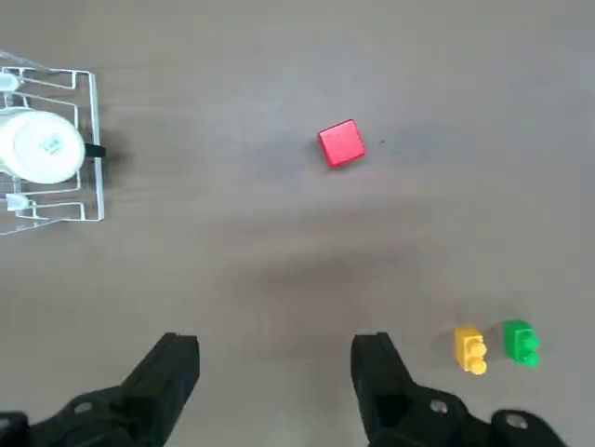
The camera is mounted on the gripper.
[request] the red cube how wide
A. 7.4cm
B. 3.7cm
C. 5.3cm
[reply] C
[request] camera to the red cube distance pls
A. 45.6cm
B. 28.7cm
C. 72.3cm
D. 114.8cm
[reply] A
